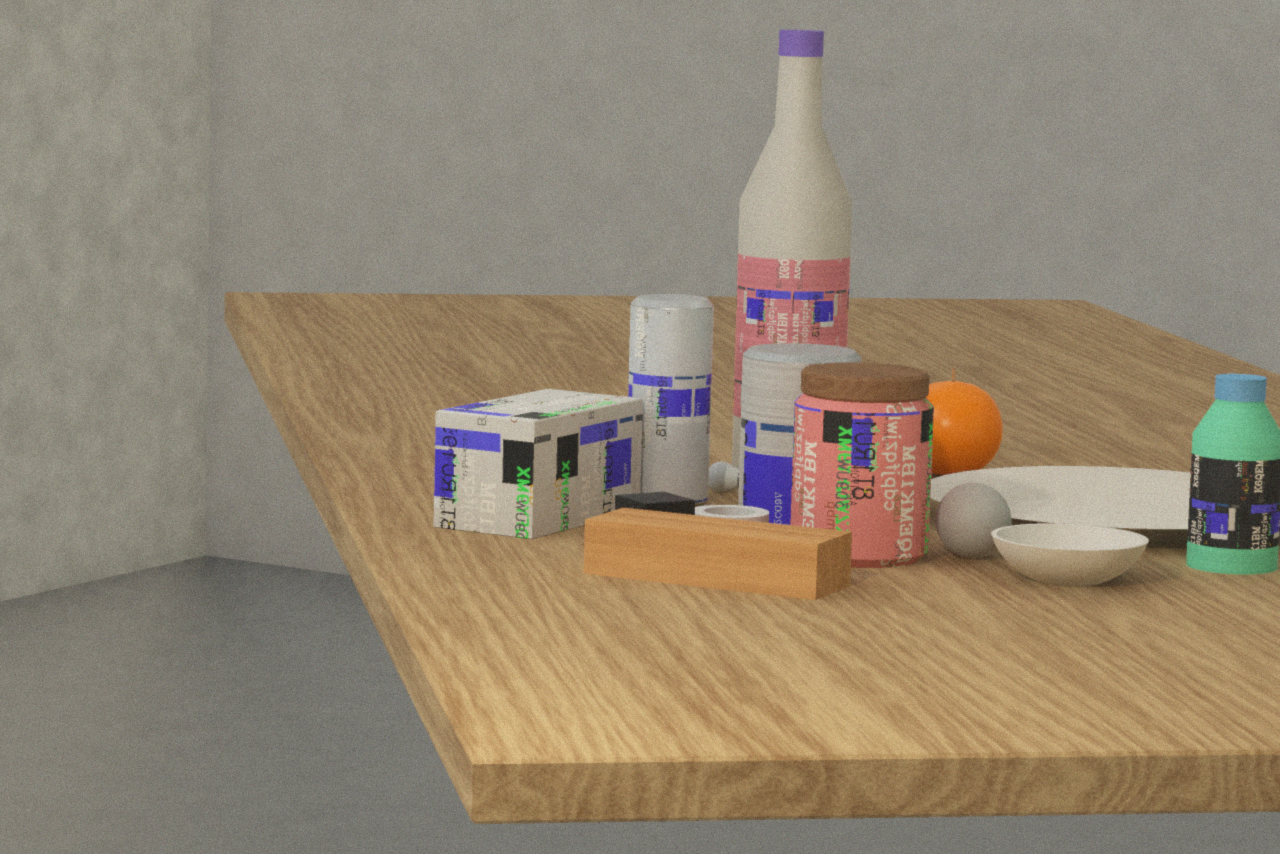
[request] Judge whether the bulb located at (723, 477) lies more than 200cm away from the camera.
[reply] Yes.
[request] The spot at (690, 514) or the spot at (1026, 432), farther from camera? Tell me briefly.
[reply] Farther: the spot at (1026, 432)
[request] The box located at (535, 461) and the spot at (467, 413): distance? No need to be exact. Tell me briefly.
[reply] Just about 5cm.
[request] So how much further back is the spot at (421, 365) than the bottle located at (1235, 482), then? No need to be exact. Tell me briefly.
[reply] The spot at (421, 365) is 88cm farther back.
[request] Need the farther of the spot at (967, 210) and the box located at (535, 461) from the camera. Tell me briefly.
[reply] The spot at (967, 210) is the more distant one.
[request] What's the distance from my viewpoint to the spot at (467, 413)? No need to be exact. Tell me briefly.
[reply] 224cm from the camera.
